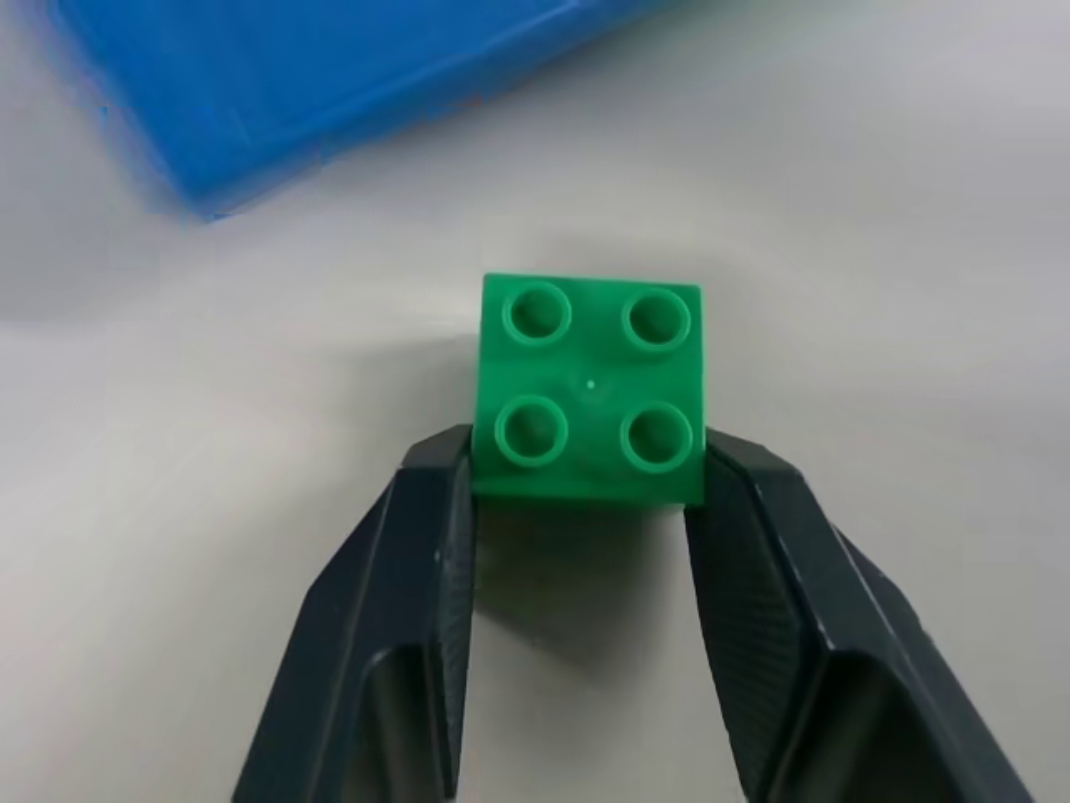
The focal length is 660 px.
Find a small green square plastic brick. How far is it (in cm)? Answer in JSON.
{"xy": [589, 402], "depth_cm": 8.8}
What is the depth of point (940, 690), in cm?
6.1
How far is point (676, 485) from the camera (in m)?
0.09
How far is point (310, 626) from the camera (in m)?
0.07
